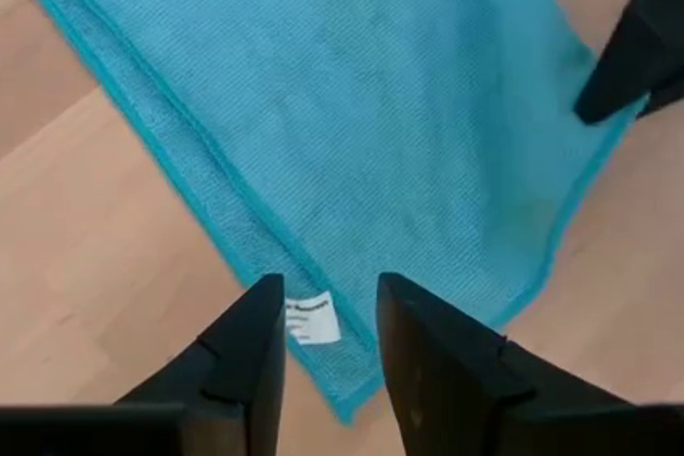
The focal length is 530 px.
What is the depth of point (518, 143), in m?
0.26
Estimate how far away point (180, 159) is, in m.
0.23
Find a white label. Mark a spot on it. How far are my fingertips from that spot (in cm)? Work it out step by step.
Where the fingertips would meet: pixel (326, 302), depth: about 11.0 cm
White label: pixel (314, 320), depth: about 23.0 cm
Ahead = object depth - fingertip depth = 23.0 - 11.0 = 12.0 cm
Right of the fingertips: about 0.6 cm
Down from the fingertips: about 2.9 cm
Straight-line distance = sqrt(ahead^2 + right^2 + down^2) = sqrt(12.0^2 + 0.6^2 + 2.9^2) = 12.4 cm
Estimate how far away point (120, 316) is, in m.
0.22
